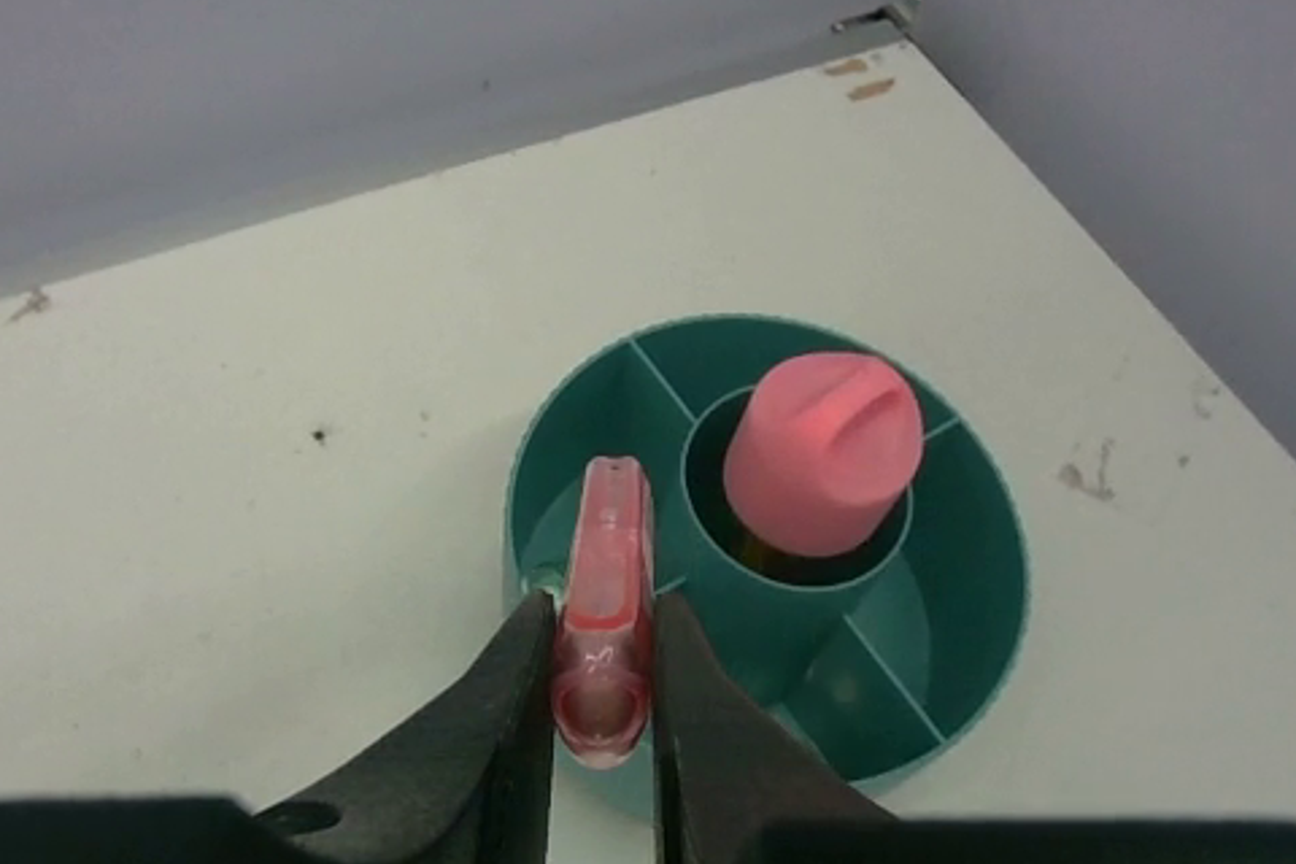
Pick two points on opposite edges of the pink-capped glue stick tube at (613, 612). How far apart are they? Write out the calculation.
True size ≈ 1.1 cm
Edges: (561, 611), (648, 613)
Size in pixels = √((648 − 561)² + (613 − 611)²) = 87 px
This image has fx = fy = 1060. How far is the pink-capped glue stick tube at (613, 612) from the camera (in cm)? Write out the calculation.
Depth = focal length × true size / size in pixels = 1060 × 1.1 / 87 = 13.4 cm
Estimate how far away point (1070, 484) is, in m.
0.43
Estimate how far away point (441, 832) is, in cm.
7.1
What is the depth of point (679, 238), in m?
0.47
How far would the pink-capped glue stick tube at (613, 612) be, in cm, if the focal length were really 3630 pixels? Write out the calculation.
Depth = focal length × true size / size in pixels = 3630 × 1.1 / 87 = 45.9 cm
